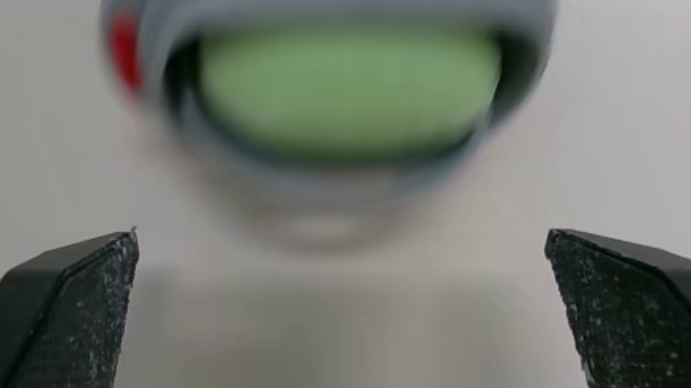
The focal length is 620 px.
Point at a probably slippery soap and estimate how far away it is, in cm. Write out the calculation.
Pixel: (333, 90)
Endpoints: (204, 96), (494, 92)
Size in the image = sqrt((494 - 204)**2 + (96 - 92)**2) = 290 px
True size ~ 4.7 cm
Distance from the camera = focal length * true size / size in the image = 620 * 4.7 / 290 = 10.0 cm
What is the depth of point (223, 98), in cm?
9.7
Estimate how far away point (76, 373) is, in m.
0.075
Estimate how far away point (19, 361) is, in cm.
6.2
